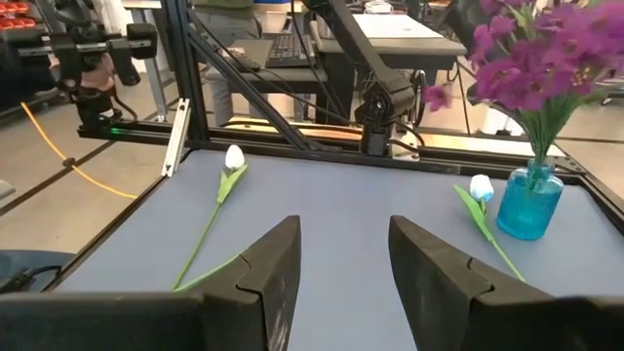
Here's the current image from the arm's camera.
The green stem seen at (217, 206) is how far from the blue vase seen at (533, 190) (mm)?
458 millimeters
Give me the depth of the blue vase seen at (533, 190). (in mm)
427 millimeters
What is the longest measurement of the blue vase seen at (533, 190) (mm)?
110 millimeters
